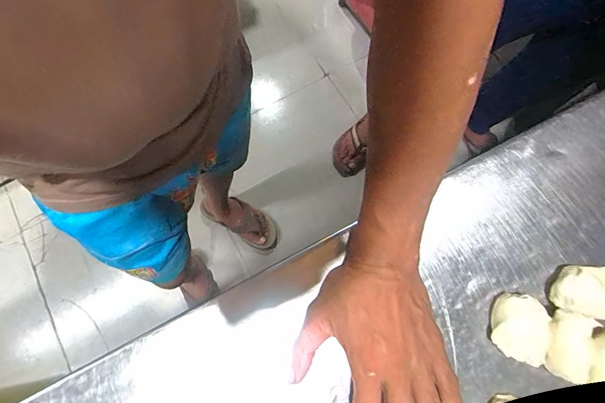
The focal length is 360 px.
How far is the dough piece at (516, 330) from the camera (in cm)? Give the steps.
Edge pixels: (519, 293), (519, 362)
True span ≈ 5.9 cm
Span in the image = 362 - 293 = 69 px
Depth = focal length × true span / span in the image = 360 × 5.9 / 69 = 30.8 cm
